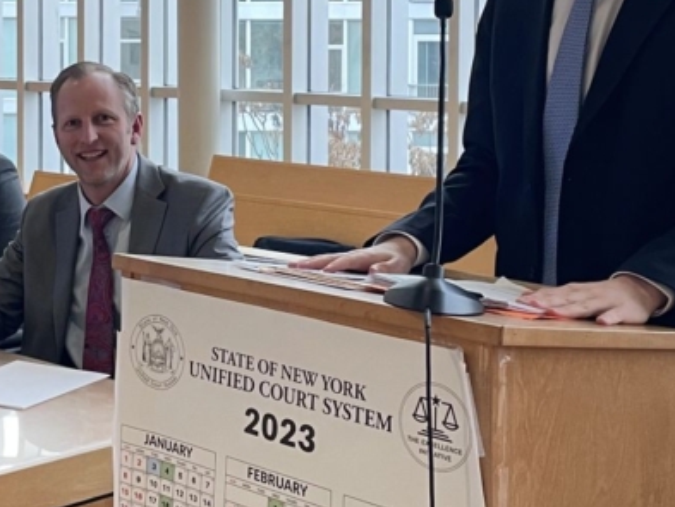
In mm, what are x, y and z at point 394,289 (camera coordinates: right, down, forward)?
(50, 32, 1306)

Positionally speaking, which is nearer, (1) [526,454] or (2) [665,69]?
(1) [526,454]

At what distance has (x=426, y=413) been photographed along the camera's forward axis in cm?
130

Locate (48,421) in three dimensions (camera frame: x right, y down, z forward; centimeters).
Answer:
(-48, 28, 238)

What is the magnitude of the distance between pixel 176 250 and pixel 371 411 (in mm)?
1694

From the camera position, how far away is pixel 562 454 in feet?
4.41

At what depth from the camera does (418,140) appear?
7422mm

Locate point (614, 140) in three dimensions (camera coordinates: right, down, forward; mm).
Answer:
(344, -143, 1833)

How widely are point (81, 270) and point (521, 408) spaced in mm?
1904

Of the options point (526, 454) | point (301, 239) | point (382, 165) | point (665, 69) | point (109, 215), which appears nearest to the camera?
point (526, 454)

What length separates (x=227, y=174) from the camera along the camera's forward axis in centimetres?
659

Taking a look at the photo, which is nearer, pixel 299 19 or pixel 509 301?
pixel 509 301

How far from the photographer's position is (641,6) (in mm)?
1815

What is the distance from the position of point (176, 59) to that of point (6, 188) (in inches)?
189

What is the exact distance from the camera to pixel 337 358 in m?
1.37

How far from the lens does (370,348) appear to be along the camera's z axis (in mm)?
1338

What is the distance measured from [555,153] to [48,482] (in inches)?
35.1

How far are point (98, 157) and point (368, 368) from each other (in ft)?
5.81

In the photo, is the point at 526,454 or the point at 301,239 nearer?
the point at 526,454

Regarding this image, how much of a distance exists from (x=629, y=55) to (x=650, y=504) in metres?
0.59

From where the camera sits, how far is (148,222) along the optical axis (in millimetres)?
3018

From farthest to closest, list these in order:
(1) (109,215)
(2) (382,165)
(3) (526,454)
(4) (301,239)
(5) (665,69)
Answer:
(2) (382,165) → (4) (301,239) → (1) (109,215) → (5) (665,69) → (3) (526,454)

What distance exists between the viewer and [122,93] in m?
3.06
